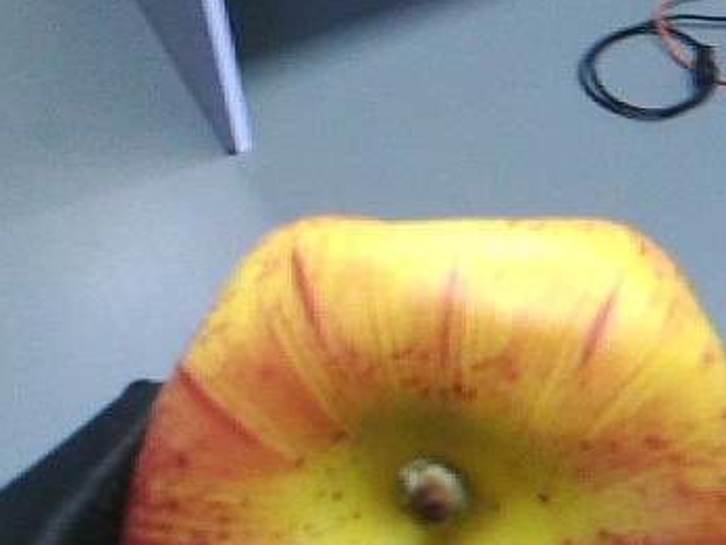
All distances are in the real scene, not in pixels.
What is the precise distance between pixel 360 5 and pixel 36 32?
479 millimetres

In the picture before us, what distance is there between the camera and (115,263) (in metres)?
1.334

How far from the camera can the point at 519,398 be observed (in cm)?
9.4

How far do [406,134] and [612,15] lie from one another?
409mm

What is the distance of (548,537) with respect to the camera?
95mm

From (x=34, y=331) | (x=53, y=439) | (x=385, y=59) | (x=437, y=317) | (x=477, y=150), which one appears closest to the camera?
(x=437, y=317)

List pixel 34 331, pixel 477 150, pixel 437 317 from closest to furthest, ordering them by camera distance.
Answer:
pixel 437 317 < pixel 34 331 < pixel 477 150

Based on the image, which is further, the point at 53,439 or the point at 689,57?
the point at 689,57

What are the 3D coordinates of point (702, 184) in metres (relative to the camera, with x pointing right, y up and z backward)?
(0.470, 0.122, -1.385)

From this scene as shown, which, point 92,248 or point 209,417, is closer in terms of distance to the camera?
point 209,417

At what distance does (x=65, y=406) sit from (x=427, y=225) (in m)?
1.193

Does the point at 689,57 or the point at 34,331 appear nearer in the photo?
the point at 34,331

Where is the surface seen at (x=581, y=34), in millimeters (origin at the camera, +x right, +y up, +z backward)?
(336, 368, -1543)

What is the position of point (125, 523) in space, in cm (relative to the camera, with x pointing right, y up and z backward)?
(-2.1, -2.3, -9.9)

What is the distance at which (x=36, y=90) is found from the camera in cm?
149.3

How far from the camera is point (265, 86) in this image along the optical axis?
4.906ft

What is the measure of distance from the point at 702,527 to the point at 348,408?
0.033 meters

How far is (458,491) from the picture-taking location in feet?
0.322

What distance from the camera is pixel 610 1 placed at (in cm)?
158.1

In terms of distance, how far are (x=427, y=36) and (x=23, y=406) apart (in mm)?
768

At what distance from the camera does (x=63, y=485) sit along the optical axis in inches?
3.83

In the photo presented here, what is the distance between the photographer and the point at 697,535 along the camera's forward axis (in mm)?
91
